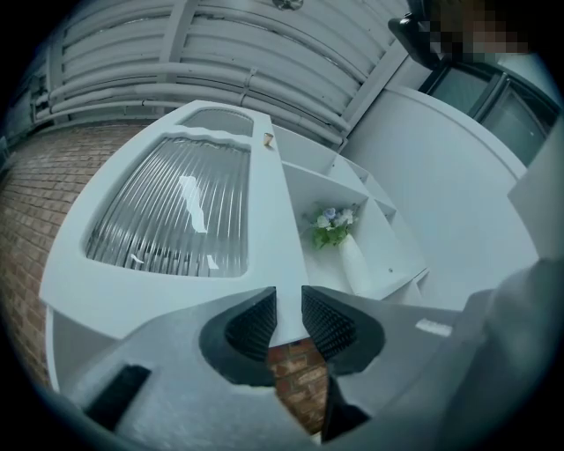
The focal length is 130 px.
### Point <288, 144> or point <341, 128>: which one is farther away from the camera?
point <341, 128>

### Give the 3D distance separating point <182, 165> and point <341, 128>.
roughly 138.7 centimetres

### Tell me how far into the scene point <362, 213> sits, measured from the camera.
roughly 47.4 centimetres

